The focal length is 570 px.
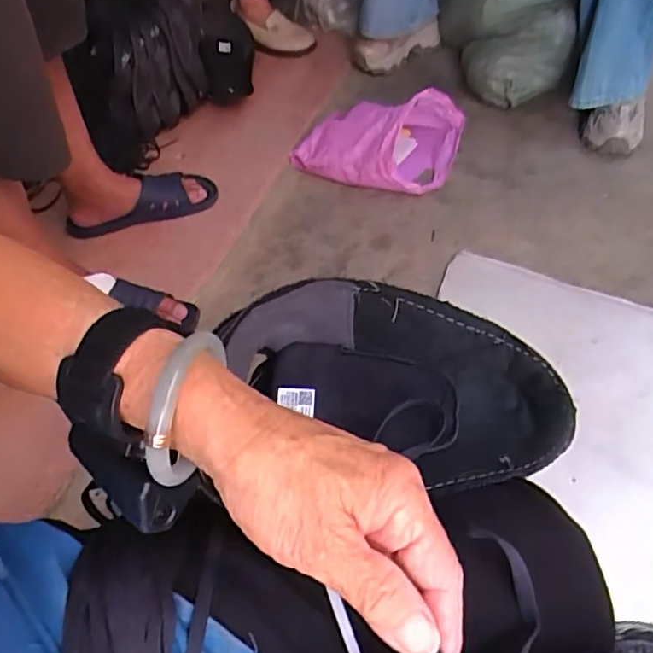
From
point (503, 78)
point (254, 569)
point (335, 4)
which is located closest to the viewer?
point (254, 569)

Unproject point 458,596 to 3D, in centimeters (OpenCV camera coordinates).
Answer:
(5.1, 10.3, 21.9)

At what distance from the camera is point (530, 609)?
251mm

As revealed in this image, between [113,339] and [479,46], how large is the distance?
1.139m

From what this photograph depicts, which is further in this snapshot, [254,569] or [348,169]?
[348,169]

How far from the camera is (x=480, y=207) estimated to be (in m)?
1.057

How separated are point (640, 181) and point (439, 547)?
3.514ft

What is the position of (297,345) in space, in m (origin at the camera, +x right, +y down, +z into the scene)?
(-0.021, 0.013, 0.408)

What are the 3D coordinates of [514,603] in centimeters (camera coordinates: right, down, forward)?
(8.5, 12.5, 25.7)

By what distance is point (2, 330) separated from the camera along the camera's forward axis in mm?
255

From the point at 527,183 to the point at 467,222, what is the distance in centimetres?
13.3

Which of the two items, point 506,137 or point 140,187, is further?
point 506,137

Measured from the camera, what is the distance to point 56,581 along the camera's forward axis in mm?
304

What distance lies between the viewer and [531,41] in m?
1.128

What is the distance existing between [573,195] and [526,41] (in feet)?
1.101

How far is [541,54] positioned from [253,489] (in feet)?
3.929

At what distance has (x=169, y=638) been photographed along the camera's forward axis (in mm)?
279

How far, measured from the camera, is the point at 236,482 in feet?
0.693

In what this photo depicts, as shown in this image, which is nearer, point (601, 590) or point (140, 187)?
point (601, 590)

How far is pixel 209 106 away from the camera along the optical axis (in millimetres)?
1263

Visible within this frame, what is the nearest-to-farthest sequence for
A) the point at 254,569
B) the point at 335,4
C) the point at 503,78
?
the point at 254,569 < the point at 503,78 < the point at 335,4

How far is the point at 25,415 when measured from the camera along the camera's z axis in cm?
85.4
